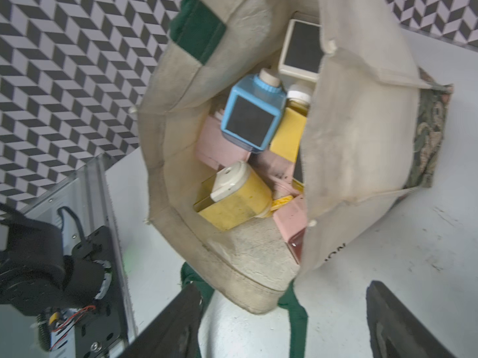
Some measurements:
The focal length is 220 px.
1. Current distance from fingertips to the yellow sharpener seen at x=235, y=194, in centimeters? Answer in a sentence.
The yellow sharpener seen at x=235, y=194 sits 18 cm from the gripper's fingertips.
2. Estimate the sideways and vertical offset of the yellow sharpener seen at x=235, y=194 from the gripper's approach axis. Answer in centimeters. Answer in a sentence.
The sideways and vertical offset from the gripper's axis to the yellow sharpener seen at x=235, y=194 is 3 cm left and 6 cm down.
